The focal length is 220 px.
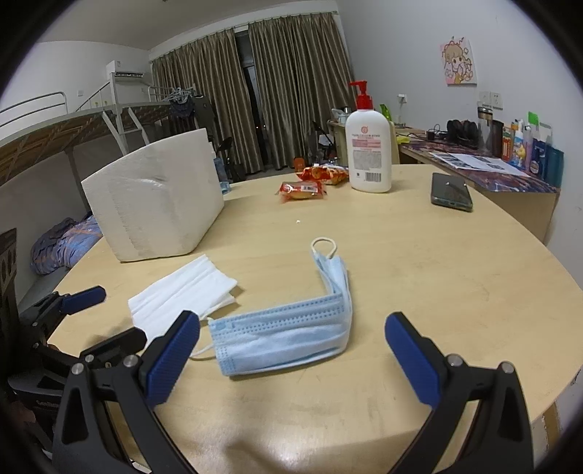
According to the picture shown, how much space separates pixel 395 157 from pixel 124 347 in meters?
0.95

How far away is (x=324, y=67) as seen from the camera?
260.0 cm

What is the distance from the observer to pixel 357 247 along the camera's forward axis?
0.24 meters

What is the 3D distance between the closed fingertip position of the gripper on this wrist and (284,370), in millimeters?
49

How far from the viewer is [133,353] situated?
0.11 meters

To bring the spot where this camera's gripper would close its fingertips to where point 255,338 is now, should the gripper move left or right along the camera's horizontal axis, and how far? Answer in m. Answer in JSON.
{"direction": "left", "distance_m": 0.025}

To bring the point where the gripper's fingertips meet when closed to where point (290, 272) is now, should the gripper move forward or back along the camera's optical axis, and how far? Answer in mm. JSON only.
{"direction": "forward", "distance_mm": 98}

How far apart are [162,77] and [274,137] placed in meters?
2.48

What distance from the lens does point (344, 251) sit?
9.53 inches

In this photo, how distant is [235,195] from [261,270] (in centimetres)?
28.5

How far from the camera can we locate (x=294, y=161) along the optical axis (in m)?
3.14

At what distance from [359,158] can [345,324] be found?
30.1 cm

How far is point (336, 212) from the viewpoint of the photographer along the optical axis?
12.78 inches

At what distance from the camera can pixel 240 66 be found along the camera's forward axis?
2.61 m

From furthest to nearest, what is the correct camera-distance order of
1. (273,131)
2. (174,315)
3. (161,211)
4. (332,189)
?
1. (273,131)
2. (332,189)
3. (161,211)
4. (174,315)

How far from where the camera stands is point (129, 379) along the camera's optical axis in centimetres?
5.3

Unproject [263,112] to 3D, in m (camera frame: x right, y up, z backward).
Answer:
(-0.444, 2.131, -3.040)

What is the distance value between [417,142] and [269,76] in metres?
3.05

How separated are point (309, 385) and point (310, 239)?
180 mm

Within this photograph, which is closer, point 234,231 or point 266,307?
point 266,307

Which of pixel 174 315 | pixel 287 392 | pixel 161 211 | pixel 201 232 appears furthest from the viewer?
pixel 201 232

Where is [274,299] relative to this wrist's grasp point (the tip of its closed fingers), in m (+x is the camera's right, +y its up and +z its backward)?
(-0.016, -0.010, -0.070)

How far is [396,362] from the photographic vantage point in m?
0.13

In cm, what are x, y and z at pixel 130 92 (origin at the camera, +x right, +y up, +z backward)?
(-254.1, 245.0, -214.4)

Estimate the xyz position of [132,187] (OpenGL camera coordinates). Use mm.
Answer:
(-208, 79, -229)

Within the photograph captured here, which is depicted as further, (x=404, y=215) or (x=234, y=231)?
(x=234, y=231)
